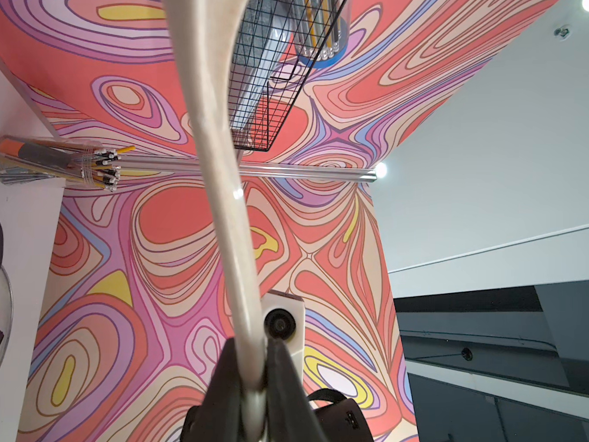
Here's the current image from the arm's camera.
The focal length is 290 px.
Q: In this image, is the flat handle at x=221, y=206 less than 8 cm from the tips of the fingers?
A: Yes.
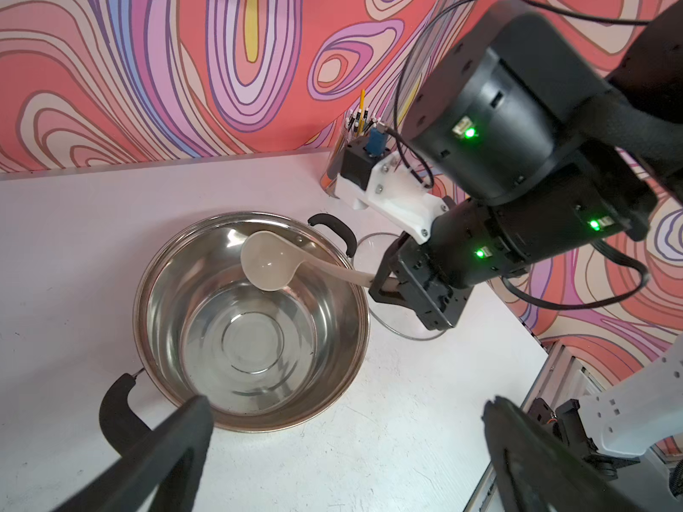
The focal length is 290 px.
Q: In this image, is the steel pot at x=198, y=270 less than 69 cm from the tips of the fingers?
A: Yes.
